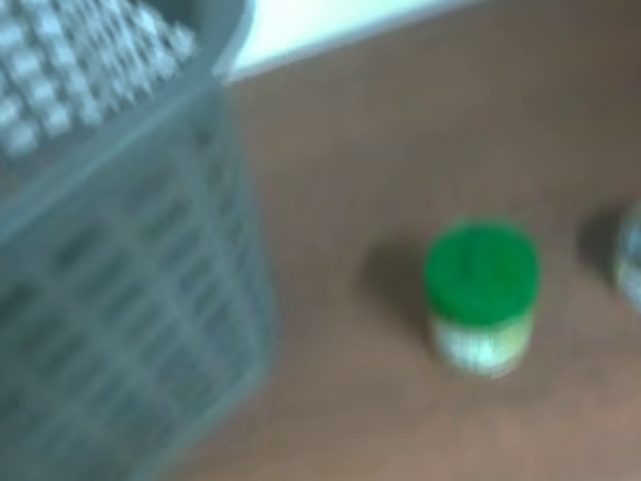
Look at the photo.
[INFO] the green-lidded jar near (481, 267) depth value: 16 in
